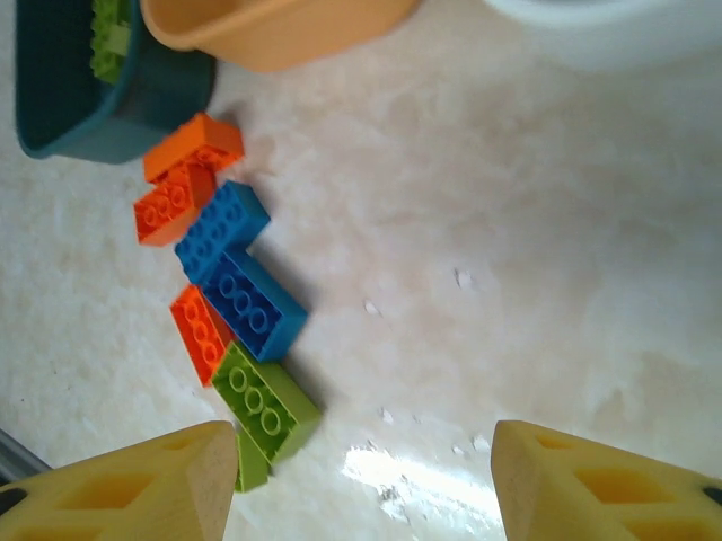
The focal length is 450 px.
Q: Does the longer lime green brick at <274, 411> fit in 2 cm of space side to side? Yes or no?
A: no
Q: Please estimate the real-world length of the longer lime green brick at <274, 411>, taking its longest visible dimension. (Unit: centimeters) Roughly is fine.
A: 7 cm
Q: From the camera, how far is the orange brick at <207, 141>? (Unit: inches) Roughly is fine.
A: 10 in
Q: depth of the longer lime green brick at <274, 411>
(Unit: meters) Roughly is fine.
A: 0.23 m
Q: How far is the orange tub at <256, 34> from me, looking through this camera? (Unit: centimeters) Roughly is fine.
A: 22 cm
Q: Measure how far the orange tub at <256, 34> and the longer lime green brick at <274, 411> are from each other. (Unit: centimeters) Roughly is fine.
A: 19 cm
